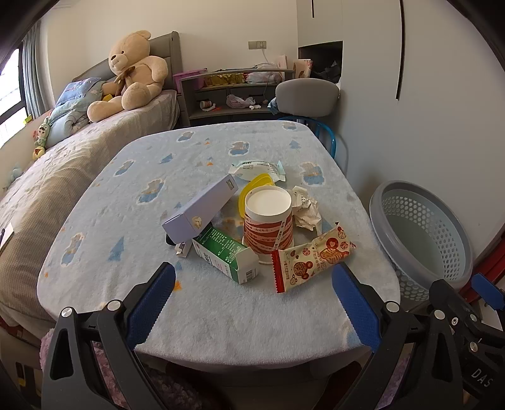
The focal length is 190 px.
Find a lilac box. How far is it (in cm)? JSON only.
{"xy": [192, 218], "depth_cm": 20.9}
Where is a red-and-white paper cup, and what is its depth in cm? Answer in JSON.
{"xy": [269, 217], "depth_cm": 20.1}
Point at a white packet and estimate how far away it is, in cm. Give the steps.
Position in the image: (246, 170)
Edge pixels: (228, 171), (284, 172)
Apparent span = √((284 - 228)² + (172 - 171)²) = 56 px
Actual span ≈ 11.1 cm
Distance = focal length · actual span / apparent span = 190 · 11.1 / 56 = 37.7 cm
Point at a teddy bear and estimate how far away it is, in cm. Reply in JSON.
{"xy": [141, 73], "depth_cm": 105.8}
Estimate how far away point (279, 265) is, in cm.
20.0
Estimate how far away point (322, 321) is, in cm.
18.7
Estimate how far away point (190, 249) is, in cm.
26.8
